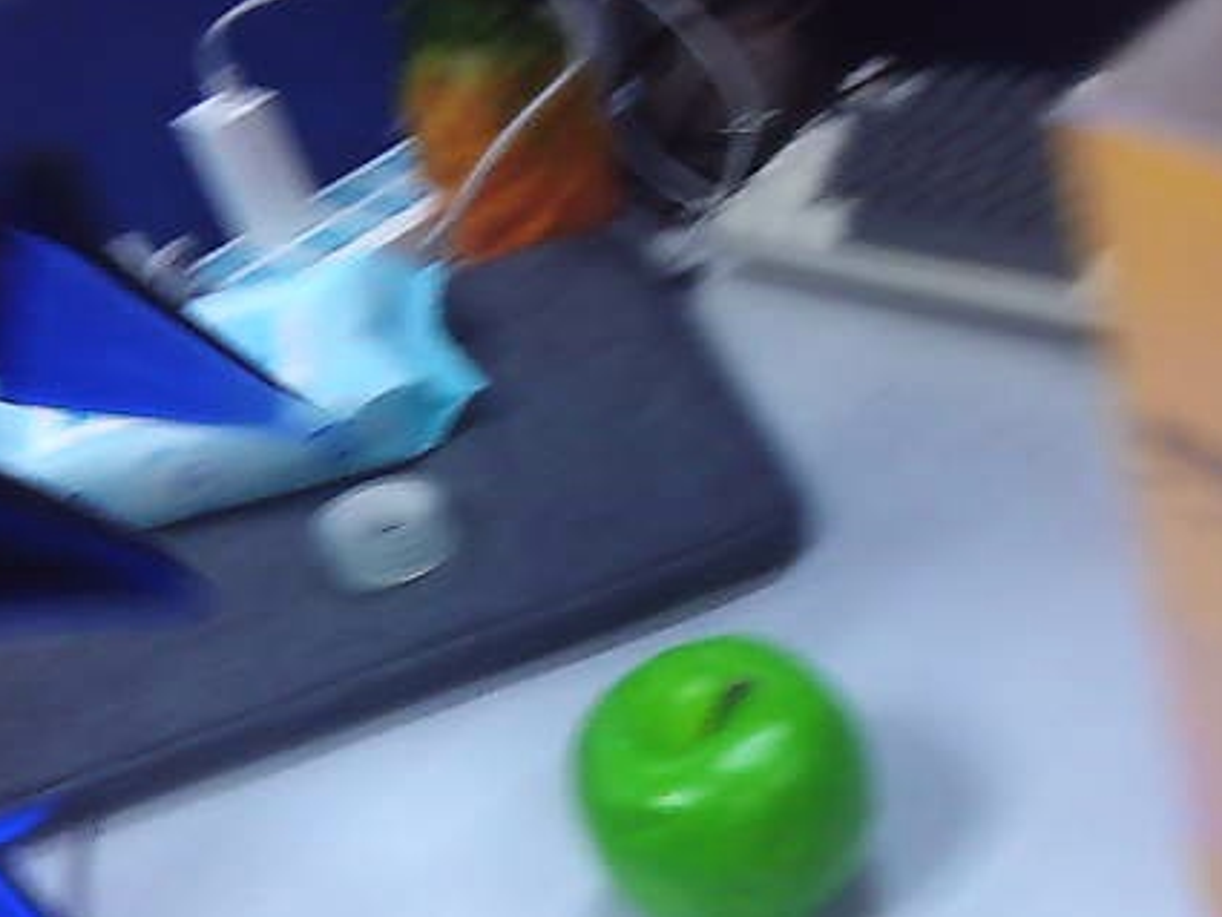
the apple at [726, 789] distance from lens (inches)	12.7
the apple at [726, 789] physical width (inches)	3.2
